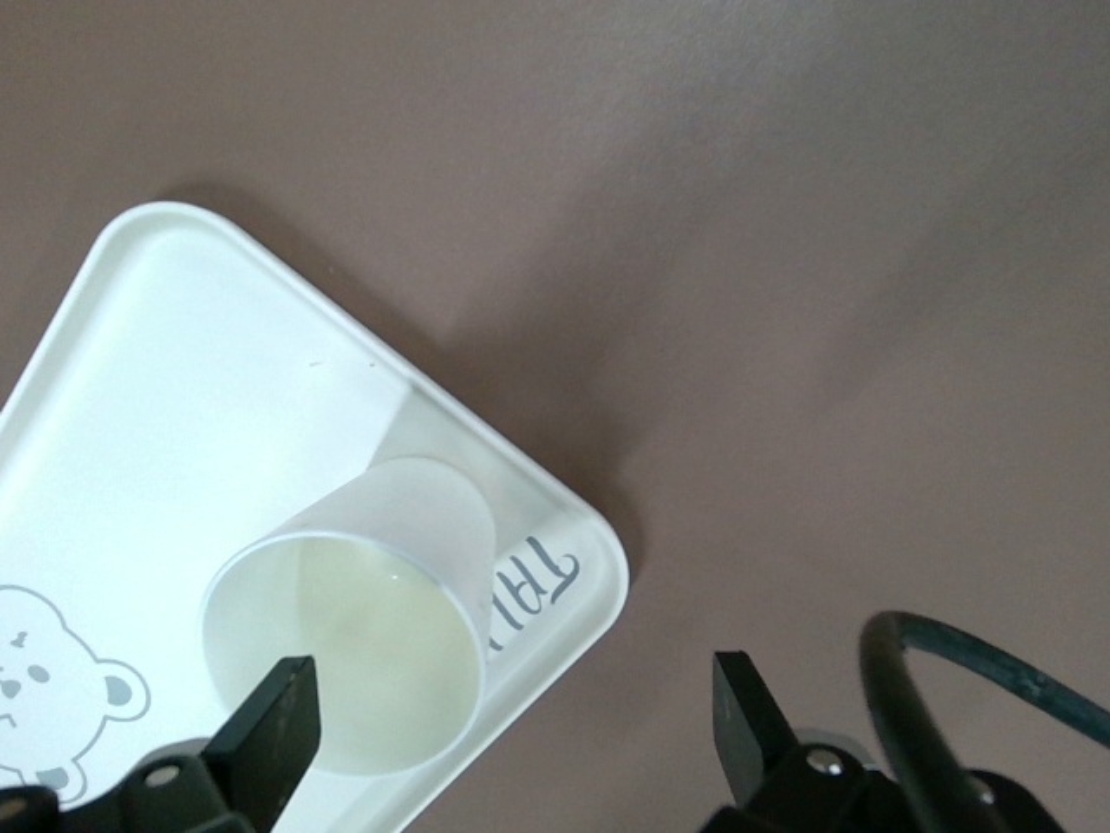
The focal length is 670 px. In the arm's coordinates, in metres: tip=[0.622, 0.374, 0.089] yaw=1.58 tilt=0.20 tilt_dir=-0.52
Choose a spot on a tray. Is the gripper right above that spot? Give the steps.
Tray: at (198, 394)
Going straight down, the gripper lands at: (550, 515)
Error right in the image: about -0.129 m
Error up in the image: about 0.045 m
Image right, in the arm's axes = (cos(yaw), sin(yaw)) = (cos(1.58), sin(1.58)) = (-0.009, 1.000)
Image up, in the arm's axes = (-sin(yaw), cos(yaw)) = (-1.000, -0.009)
Move = error right * image right + error up * image up = -0.129 * (-0.009, 1.000) + 0.045 * (-1.000, -0.009) = (-0.044, -0.129) m
New position = tip + move = (0.622, 0.374) + (-0.044, -0.129) = (0.578, 0.245) m
Distance to move = sqrt((-0.044)^2 + (-0.129)^2) = 0.136 m
Lined up (within 0.02 m)? 0.136 >= 0.02, so no
